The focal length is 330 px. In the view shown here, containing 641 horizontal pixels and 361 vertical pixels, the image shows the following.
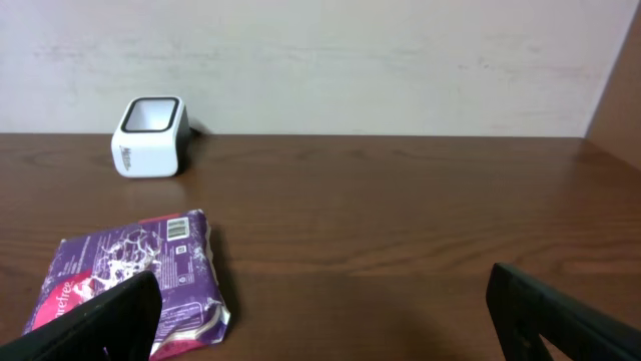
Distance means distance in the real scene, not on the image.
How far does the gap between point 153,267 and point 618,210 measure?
1.714ft

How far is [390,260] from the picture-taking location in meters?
0.33

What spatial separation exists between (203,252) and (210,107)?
1.225 feet

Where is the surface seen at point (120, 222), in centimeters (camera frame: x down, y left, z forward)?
(5.1, 23.3, 38.1)

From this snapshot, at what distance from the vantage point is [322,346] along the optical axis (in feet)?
0.82

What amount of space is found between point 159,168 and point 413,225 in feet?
1.14

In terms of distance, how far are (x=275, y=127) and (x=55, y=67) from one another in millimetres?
378

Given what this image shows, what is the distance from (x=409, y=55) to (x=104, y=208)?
49.4cm

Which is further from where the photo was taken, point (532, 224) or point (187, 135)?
point (187, 135)

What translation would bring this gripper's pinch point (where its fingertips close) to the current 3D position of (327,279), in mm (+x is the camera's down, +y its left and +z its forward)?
(60, -9, 212)

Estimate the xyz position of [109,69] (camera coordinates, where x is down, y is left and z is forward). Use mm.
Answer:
(-183, 349, 540)

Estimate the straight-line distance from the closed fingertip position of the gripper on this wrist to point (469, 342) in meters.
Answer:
0.22

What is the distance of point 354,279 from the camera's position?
0.31m

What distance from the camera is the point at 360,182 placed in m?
0.46

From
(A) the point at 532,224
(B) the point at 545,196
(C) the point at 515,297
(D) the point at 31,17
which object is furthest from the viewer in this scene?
(D) the point at 31,17

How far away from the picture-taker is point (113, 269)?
0.24m

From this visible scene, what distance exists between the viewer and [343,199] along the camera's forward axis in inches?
16.55

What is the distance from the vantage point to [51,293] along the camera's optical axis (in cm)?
22.5

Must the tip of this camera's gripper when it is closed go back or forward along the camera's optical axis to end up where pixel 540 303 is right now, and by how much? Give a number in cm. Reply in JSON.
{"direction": "back", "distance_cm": 2.2}

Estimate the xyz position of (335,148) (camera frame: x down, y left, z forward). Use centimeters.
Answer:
(-5.1, -2.9, 54.6)

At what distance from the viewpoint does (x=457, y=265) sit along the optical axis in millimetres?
321

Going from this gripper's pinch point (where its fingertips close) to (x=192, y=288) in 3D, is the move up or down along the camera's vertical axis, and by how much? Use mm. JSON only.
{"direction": "down", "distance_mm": 44}

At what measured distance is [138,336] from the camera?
82 mm

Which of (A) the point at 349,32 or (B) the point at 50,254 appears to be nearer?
(B) the point at 50,254

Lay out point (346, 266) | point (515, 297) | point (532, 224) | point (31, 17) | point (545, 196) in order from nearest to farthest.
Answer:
point (515, 297), point (346, 266), point (532, 224), point (545, 196), point (31, 17)

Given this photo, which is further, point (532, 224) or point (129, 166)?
point (129, 166)

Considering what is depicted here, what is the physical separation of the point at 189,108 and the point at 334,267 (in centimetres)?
41.0
